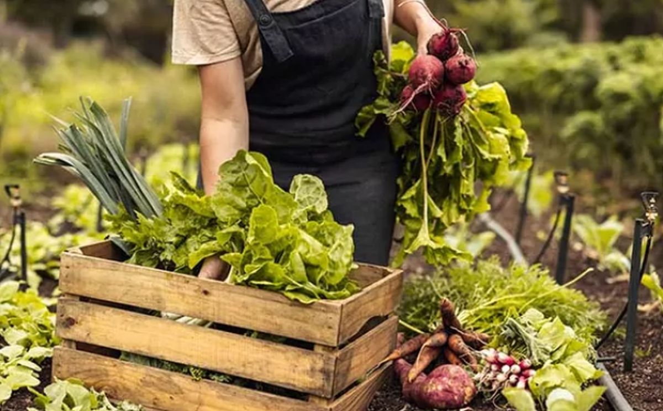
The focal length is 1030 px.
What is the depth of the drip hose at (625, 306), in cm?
361.3
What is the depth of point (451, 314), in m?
3.416
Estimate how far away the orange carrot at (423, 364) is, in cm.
339.1
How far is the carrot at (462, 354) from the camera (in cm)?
339.5
